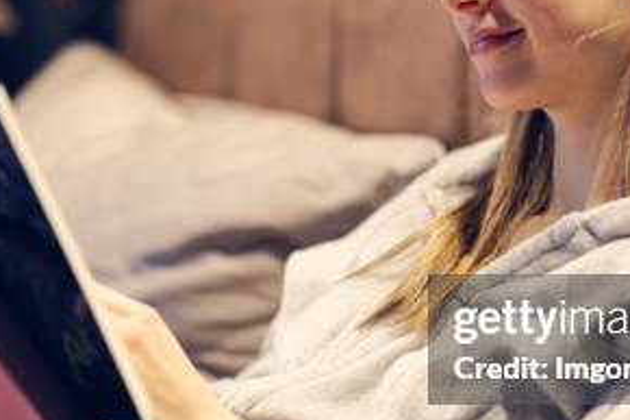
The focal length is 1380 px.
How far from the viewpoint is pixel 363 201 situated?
1537 mm

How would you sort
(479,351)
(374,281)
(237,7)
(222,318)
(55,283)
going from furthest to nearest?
(237,7) → (222,318) → (374,281) → (479,351) → (55,283)

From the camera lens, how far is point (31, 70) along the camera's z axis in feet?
7.48

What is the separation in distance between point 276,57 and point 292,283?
0.56 metres

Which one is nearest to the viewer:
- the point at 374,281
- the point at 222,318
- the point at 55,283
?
the point at 55,283

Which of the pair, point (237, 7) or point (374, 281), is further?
point (237, 7)

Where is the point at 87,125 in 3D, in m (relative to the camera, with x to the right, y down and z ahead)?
(-0.31, -0.12, 1.88)

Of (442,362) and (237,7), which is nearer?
(442,362)

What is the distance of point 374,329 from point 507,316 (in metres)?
0.17

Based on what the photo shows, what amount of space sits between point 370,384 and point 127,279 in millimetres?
551

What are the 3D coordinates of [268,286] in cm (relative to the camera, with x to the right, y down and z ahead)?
(-5, 9, 157)

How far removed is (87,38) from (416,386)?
1.34 m

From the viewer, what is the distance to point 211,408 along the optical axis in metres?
0.95

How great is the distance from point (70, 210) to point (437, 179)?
1.77 ft

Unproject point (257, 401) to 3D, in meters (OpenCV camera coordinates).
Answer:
(-0.05, 0.16, 1.13)

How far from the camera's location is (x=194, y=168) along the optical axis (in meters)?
1.65

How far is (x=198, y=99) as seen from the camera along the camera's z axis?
2011 mm

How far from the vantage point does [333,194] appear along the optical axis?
1.54m

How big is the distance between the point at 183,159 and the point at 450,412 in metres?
0.74

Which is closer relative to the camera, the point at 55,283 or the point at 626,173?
the point at 55,283

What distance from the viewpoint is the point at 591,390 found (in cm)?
94

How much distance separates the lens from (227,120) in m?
1.80

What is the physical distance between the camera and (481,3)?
3.79ft
